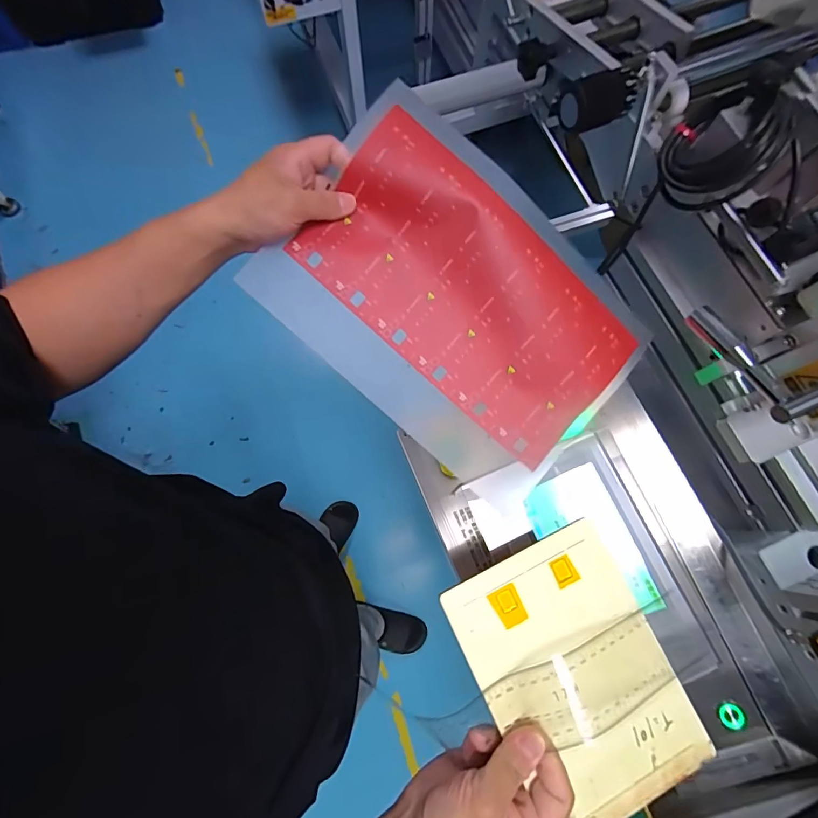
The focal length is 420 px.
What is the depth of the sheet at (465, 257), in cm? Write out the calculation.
Edge pixels: (347, 140), (622, 383)
Real span ~ 33.1 cm
Span in the image = sqrt((622 - 347)**2 + (383 - 140)**2) = 367 px
Depth = focal length * real span / span in the image = 420 * 33.1 / 367 = 37.9 cm
